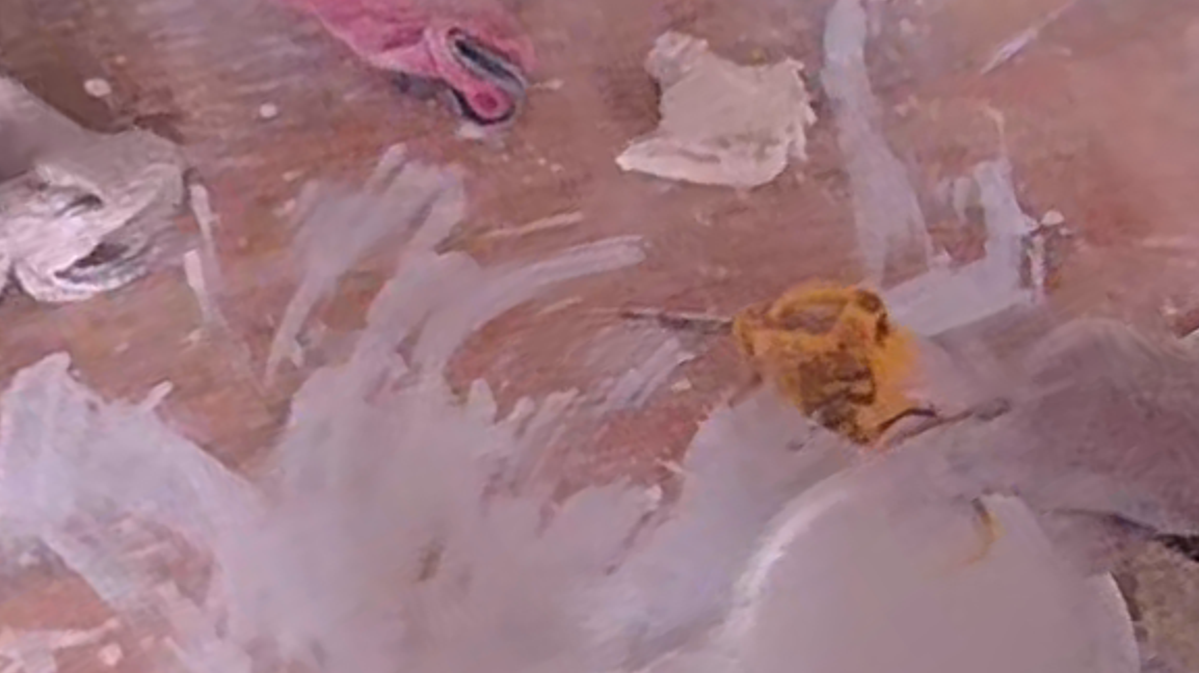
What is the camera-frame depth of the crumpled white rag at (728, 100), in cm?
70.2
